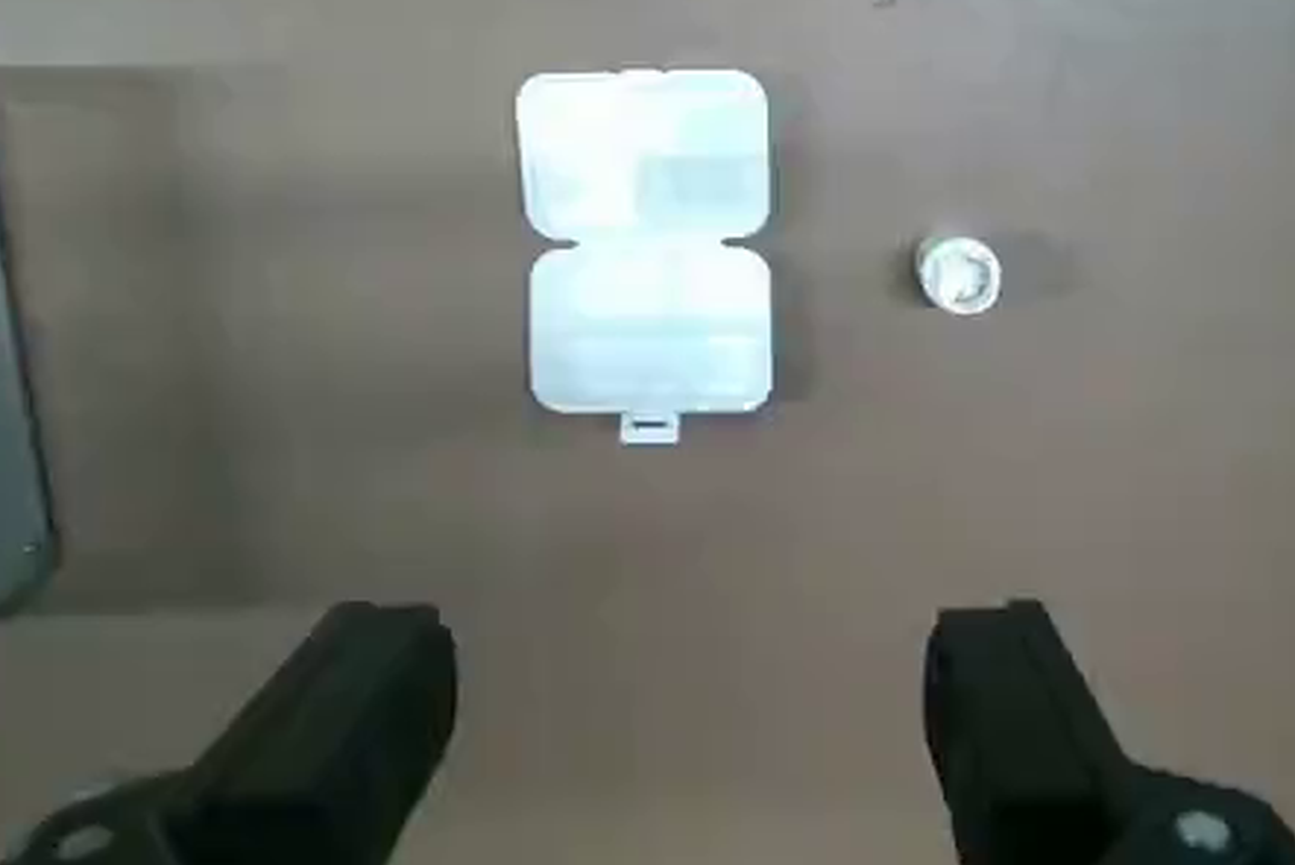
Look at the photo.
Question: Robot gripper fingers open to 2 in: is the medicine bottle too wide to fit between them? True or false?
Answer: false

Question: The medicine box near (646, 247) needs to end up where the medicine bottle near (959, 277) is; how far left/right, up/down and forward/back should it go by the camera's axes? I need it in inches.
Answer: right 5.4 in, down 0.5 in, back 1.2 in

